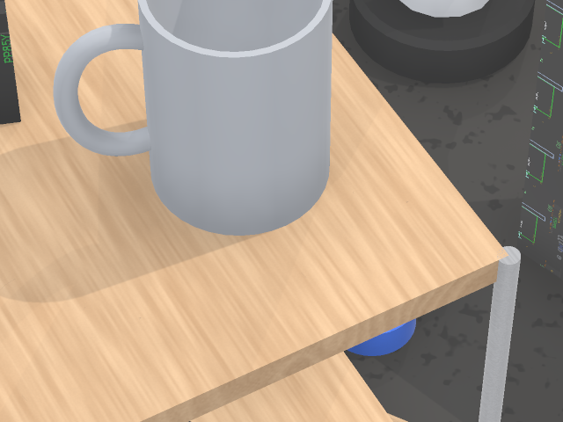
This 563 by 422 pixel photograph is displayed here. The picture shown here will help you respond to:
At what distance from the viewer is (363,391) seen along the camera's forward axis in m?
1.143

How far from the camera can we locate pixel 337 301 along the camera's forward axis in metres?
0.904

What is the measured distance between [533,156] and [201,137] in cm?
31.9

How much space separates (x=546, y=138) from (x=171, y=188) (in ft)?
0.934

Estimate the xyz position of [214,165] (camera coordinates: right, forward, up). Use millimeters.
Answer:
(-27, 894, 18)

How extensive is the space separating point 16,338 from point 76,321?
0.025 m

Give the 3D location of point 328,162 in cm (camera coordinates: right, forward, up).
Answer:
(2.0, 93.7, 2.0)

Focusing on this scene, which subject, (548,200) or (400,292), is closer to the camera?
(400,292)

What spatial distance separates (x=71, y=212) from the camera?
36.78 inches

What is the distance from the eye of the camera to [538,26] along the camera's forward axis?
1.329 meters

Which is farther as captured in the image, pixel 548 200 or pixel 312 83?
pixel 548 200

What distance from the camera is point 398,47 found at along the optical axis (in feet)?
4.207

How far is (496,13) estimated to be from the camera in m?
1.287

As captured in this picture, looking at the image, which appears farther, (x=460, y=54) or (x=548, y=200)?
(x=460, y=54)

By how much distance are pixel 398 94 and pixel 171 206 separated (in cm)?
38.7

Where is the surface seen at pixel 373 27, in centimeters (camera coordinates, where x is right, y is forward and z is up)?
(5.3, 128.7, 10.5)

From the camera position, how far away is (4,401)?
87.3cm

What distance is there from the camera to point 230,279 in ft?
2.990

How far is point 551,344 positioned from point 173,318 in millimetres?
338

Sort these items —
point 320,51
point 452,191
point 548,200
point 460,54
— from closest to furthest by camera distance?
point 320,51 < point 452,191 < point 548,200 < point 460,54

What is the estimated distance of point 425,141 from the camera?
1271mm

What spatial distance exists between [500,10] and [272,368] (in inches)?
18.00

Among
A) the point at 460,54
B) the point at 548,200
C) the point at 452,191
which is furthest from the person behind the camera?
the point at 460,54
